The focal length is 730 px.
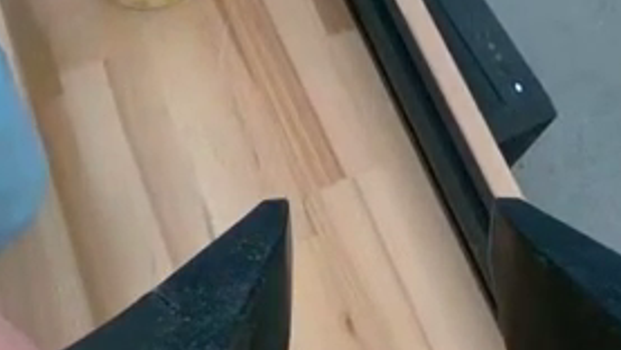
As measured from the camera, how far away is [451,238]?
1.173ft

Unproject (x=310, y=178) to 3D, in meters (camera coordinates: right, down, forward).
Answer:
(0.000, 0.001, 0.363)

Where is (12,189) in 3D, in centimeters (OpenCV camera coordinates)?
(-10.8, 0.5, 26.8)

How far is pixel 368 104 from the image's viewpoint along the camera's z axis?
0.379 m

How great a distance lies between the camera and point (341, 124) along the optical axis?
374 millimetres

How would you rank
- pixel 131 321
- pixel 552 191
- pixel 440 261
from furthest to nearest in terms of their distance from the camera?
pixel 552 191 > pixel 440 261 > pixel 131 321

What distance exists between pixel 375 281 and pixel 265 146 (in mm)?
85

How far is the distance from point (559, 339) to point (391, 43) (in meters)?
0.303

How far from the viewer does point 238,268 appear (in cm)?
8.2

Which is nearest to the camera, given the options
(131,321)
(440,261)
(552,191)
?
(131,321)

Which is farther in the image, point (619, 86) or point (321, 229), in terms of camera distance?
point (619, 86)

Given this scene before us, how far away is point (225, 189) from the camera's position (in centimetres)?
35.9

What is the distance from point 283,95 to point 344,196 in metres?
0.062

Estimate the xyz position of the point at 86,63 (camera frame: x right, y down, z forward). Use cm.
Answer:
(-11.5, -5.8, 37.5)

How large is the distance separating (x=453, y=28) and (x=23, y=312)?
62.3 centimetres

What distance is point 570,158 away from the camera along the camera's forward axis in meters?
1.310

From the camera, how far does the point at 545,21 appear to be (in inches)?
55.11

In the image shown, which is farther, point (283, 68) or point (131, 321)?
point (283, 68)

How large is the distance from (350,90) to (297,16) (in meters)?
0.052

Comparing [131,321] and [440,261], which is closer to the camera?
[131,321]

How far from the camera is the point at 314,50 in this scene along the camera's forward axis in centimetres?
38.7

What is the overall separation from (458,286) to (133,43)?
0.205m

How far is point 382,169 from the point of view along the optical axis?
367mm
